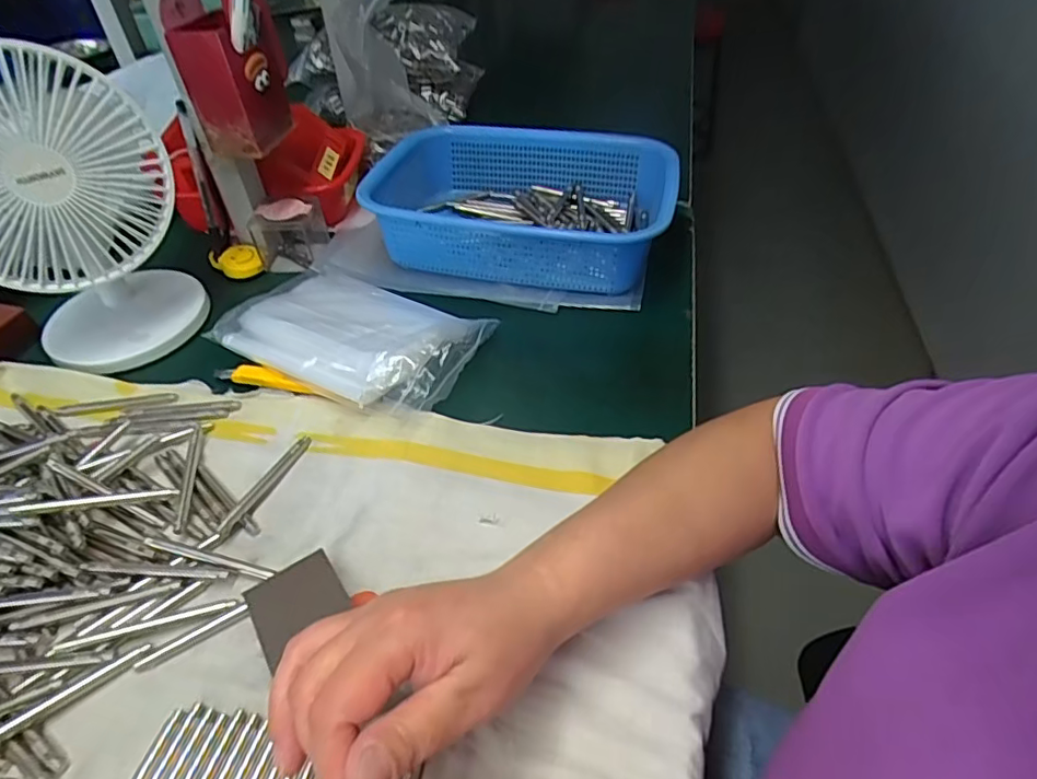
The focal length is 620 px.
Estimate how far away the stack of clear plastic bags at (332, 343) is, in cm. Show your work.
Edges: (222, 314), (455, 383)
True span ≈ 20.3 cm
Span in pixels = √((455 − 222)² + (383 − 314)²) = 243 px
Depth = focal length × true span ÷ span in pixels = 620 × 20.3 ÷ 243 = 51.8 cm
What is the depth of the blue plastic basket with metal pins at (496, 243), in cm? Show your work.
Edges: (356, 197), (673, 219)
True span ≈ 31.0 cm
Span in pixels = √((673 − 356)² + (219 − 197)²) = 318 px
Depth = focal length × true span ÷ span in pixels = 620 × 31.0 ÷ 318 = 60.4 cm
